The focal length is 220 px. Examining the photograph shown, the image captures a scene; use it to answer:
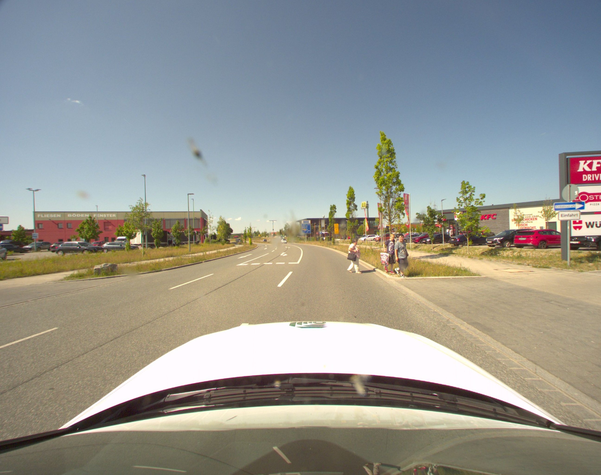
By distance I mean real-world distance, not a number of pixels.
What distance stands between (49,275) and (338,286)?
48.4 ft

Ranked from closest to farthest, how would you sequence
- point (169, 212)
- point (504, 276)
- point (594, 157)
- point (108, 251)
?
point (504, 276) < point (594, 157) < point (108, 251) < point (169, 212)

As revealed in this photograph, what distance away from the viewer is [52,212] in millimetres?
68661

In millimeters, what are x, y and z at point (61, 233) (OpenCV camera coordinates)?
(-74993, -749, 69398)

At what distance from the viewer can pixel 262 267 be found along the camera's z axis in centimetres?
1158

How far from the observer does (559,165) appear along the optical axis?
9.30 metres

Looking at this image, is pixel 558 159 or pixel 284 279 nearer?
pixel 284 279

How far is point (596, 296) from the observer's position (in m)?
4.81

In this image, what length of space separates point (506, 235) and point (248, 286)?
82.2ft

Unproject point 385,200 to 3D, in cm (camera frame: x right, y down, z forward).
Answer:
(456, -200, 1277)

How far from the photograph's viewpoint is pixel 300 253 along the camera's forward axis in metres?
21.9

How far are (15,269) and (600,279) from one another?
23014 millimetres

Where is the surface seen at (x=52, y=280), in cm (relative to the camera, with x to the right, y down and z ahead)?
(-1114, 194, 995)

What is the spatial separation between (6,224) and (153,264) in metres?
6.21

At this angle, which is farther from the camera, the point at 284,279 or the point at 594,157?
the point at 594,157

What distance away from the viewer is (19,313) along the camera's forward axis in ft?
17.6

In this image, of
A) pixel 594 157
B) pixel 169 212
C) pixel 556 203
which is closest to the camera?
pixel 556 203

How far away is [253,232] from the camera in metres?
52.4

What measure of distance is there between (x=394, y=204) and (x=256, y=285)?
30.0 ft

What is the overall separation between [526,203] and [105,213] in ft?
357

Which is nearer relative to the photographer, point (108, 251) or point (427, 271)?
point (427, 271)

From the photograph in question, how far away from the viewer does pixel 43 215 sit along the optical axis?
2674 inches

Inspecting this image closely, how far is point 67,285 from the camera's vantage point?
29.6 ft
